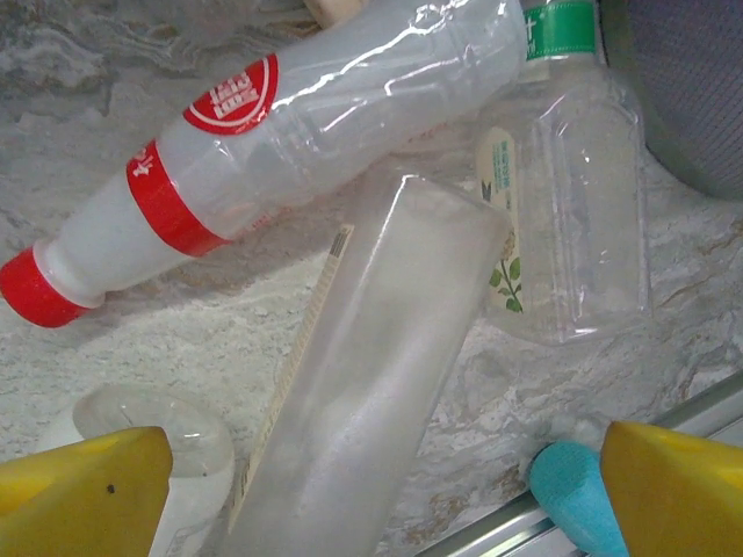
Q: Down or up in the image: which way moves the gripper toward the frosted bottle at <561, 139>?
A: up
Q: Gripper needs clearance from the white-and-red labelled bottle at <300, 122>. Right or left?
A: right
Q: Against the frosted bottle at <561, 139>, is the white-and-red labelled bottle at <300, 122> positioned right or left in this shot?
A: left
